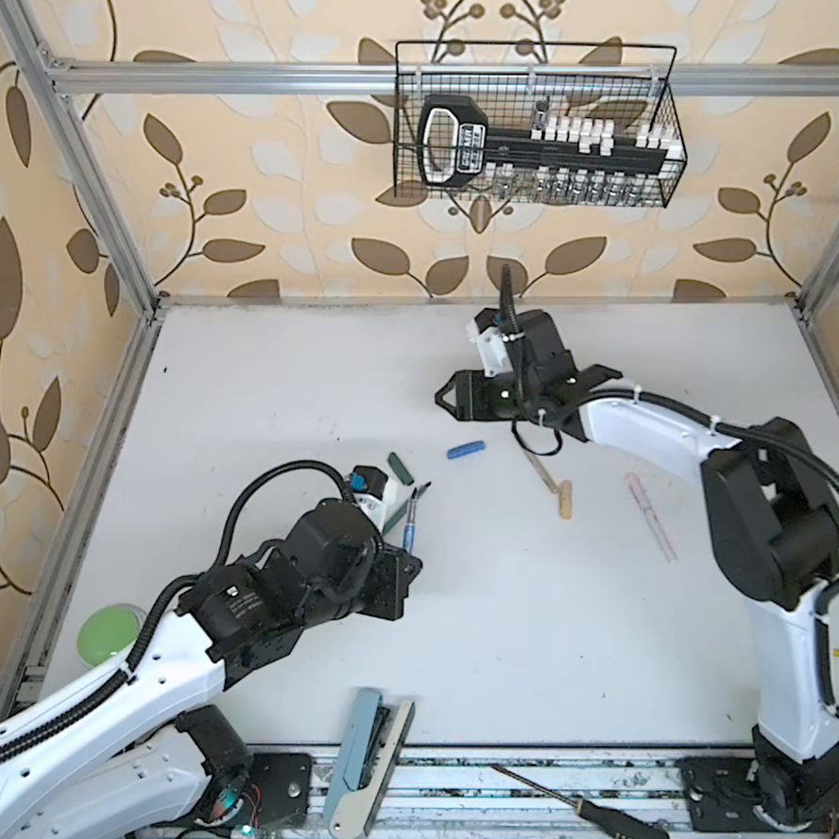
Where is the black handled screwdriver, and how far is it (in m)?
(642, 836), 0.706 m
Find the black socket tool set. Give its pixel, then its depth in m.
(455, 142), 0.848 m
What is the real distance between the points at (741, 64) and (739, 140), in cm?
11.6
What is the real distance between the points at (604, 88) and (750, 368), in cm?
51.7
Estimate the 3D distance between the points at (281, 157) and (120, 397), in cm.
47.7
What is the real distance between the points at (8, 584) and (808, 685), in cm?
91.6
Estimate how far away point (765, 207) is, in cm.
110.9
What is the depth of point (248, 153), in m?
1.04
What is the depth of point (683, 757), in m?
0.78
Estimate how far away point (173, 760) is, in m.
0.62
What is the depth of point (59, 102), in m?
0.95
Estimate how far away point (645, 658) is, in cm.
84.7
